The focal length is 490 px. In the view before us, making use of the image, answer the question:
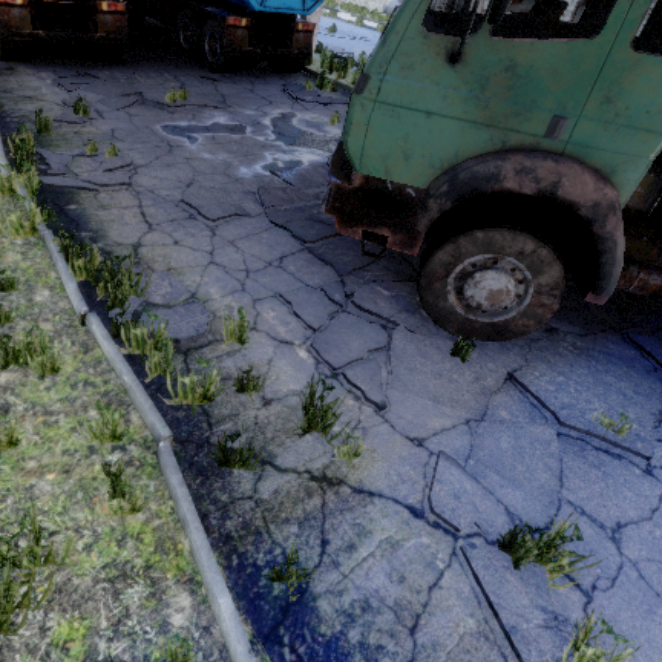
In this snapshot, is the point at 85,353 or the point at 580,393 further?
the point at 580,393

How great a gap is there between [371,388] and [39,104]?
8073 millimetres

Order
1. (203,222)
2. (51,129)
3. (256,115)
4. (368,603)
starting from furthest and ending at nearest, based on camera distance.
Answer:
(256,115) → (51,129) → (203,222) → (368,603)

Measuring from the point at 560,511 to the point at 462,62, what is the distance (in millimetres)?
3306

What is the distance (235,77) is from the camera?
474 inches

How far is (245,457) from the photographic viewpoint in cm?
351

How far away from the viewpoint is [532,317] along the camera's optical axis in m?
4.91

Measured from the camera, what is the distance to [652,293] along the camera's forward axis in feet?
16.2

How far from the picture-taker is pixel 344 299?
17.0 ft

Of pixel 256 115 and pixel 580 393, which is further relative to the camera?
pixel 256 115

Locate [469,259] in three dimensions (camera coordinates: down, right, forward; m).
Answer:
(-0.68, 1.24, 4.66)

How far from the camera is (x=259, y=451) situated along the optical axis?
3.58m

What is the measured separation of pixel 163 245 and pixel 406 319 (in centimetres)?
278

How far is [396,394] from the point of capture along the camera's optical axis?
4.35 meters

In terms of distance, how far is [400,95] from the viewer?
12.5 ft

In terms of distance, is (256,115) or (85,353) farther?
(256,115)

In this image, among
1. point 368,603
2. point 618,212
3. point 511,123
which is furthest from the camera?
point 618,212

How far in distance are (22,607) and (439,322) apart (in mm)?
4017

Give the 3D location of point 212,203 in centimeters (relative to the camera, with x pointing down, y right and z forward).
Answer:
(-171, -159, 622)

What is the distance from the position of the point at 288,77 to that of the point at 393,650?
13631 millimetres

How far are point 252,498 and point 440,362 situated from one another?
87.7 inches

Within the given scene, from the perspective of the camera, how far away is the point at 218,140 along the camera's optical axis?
8.21 metres

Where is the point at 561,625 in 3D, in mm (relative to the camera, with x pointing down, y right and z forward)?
(1638, 1271, 3198)
